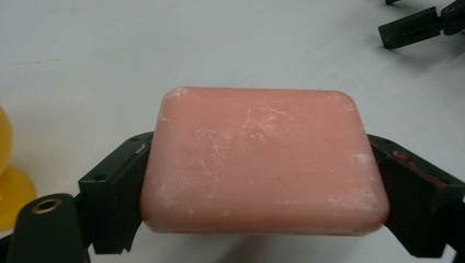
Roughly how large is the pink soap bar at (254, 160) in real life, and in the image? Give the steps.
Physical size ≈ 7.2 cm
Edges: (149, 159), (375, 163)
Apparent size = √((375 - 149)² + (163 - 159)²) = 226 px
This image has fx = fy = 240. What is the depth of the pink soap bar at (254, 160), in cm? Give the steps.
Depth = focal length × physical size / apparent size = 240 × 7.2 / 226 = 7.6 cm
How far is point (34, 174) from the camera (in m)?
0.141
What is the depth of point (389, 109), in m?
0.181
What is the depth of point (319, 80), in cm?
19.4
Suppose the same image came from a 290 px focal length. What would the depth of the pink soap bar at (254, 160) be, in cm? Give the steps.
Depth = focal length × physical size / apparent size = 290 × 7.2 / 226 = 9.2 cm
